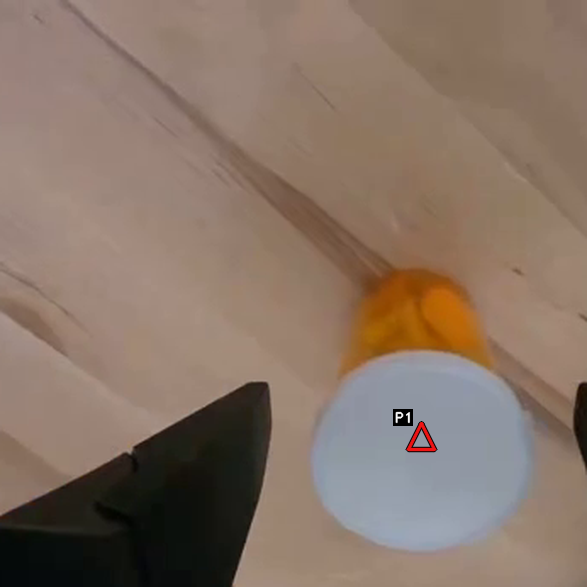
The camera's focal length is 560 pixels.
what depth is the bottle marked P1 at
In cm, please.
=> 11
